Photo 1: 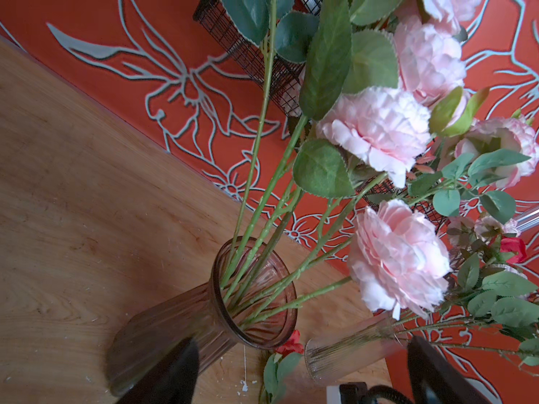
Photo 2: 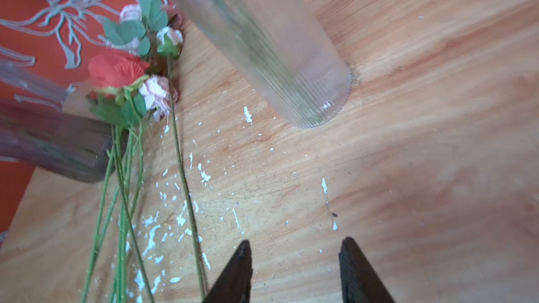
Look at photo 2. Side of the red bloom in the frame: left.
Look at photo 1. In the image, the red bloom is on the right.
